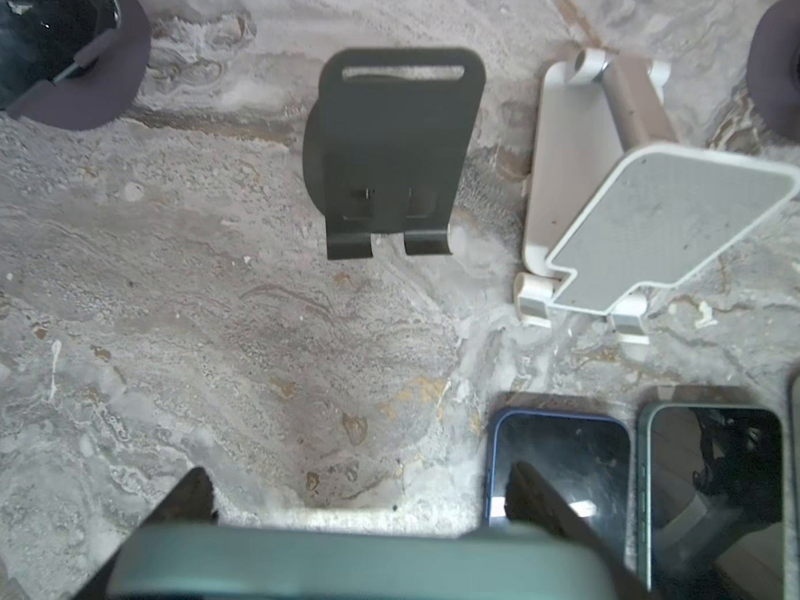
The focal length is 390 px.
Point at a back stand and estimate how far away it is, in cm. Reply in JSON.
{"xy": [85, 93], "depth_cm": 21.3}
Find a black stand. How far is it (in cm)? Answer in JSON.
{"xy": [390, 146], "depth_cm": 14.7}
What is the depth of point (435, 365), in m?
0.21
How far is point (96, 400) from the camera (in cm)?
20.4
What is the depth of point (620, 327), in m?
0.20
